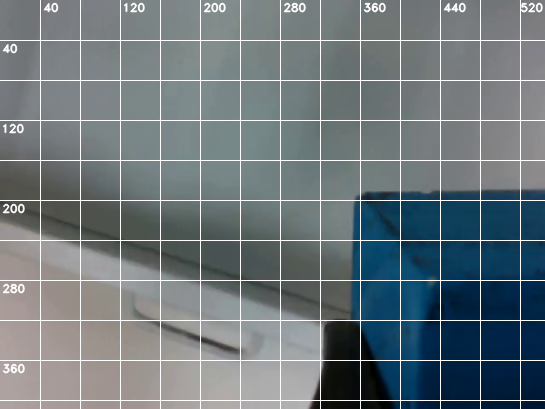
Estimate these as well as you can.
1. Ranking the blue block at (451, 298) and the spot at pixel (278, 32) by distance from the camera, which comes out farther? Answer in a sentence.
It would be the spot at pixel (278, 32).
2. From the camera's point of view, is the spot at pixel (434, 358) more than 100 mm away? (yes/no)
no
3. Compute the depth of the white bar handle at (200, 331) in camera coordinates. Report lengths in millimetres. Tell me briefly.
Close to 272 mm.
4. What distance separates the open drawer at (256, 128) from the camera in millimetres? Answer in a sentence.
I'd say 273 mm.
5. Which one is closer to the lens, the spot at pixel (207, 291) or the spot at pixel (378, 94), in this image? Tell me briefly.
The spot at pixel (207, 291), it seems.
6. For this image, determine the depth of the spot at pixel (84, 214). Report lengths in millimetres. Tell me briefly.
278 mm.
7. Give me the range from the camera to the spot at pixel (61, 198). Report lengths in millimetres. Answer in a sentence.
I'd say 279 mm.
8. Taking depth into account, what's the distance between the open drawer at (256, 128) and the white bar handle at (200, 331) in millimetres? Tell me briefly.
110 mm
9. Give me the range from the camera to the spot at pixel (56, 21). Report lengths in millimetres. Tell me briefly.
Looks like 282 mm.
